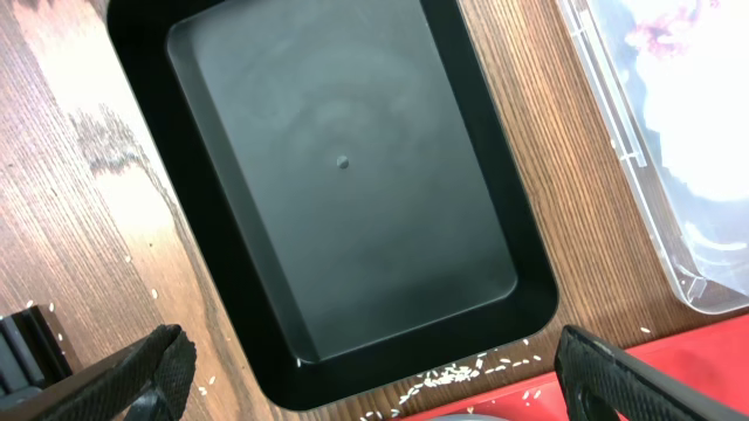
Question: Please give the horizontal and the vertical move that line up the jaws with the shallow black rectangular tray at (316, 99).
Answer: 3.9 centimeters to the left and 2.7 centimeters up

